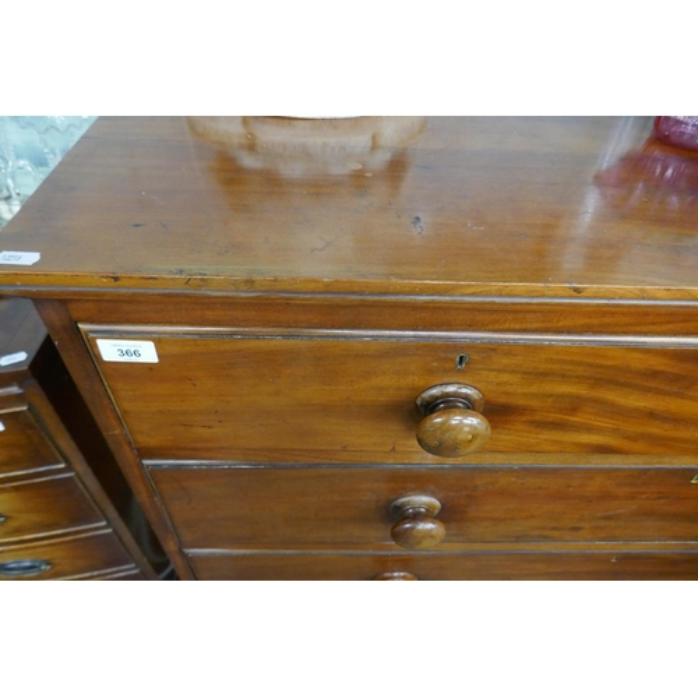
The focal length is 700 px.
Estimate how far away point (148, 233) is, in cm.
54.5
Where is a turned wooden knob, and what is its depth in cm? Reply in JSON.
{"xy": [453, 420], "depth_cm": 55.2}
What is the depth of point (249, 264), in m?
0.520
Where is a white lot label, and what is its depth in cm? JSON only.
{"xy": [127, 351], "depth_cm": 56.4}
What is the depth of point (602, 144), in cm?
65.8
